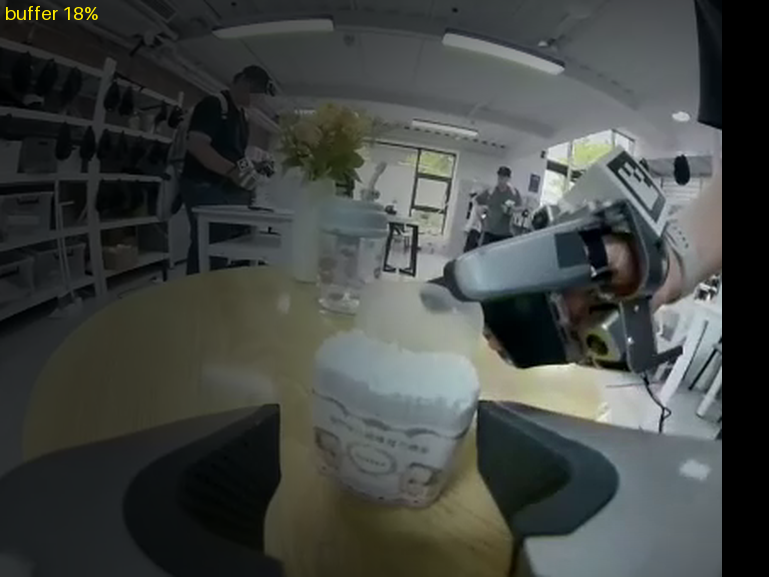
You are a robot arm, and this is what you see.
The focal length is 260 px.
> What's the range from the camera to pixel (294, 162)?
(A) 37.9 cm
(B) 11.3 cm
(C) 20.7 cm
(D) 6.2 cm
A
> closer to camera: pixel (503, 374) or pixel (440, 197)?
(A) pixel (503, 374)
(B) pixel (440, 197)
A
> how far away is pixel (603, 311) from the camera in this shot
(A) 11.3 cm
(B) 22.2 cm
A
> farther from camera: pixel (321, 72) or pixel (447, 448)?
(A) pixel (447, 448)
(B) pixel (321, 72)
B
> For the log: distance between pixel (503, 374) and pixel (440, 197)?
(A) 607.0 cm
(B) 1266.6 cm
A
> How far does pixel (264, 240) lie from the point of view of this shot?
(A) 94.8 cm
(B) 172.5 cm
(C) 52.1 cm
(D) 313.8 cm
B
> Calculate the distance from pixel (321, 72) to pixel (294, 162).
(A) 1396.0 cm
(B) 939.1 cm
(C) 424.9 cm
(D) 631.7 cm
C
